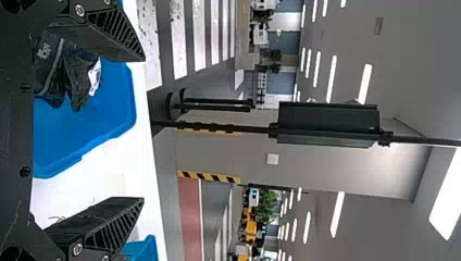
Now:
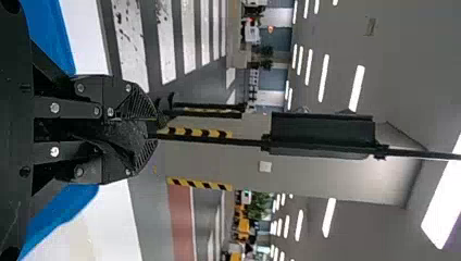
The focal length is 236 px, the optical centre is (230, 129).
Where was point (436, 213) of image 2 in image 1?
[444, 204]
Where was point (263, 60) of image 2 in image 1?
[271, 63]
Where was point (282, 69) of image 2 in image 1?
[290, 72]
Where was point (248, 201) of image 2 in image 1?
[255, 203]
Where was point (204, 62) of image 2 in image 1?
[214, 62]
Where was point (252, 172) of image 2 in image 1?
[260, 164]
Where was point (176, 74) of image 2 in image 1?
[187, 71]
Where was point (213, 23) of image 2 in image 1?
[223, 25]
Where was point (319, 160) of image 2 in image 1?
[326, 153]
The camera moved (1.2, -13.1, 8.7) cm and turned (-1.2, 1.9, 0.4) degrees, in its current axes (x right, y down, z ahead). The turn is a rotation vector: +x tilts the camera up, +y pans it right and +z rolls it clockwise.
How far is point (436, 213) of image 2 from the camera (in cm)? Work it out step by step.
In image 1: (444, 204)
Lens distortion: small
Without the rotation = (444, 204) rotated by (1.2, -1.9, -0.4) degrees = (429, 195)
Shift in y = 195 - 213 = -18 px
Pixels from centre = 195 - 129 = 66 px
Depth = (focal length · move down - pixels from centre · move ahead) / shift = (236 · (-13.1) - 66 · 8.7) / (-18) = (-3091.6 - 574.2) / (-18) = -3665.8 / (-18) = 203.7 cm
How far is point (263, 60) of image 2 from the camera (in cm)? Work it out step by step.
In image 1: (271, 63)
Lens distortion: small
Without the rotation = (271, 63) rotated by (1.2, -1.9, -0.4) degrees = (263, 58)
Shift in y = 58 - 60 = -2 px, too small to triangulate
Depth by eye ≈ 1367.1 cm
